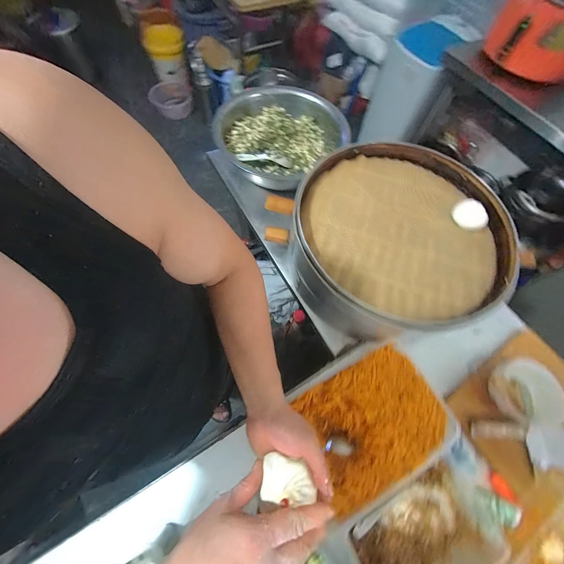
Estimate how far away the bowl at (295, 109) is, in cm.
81.4
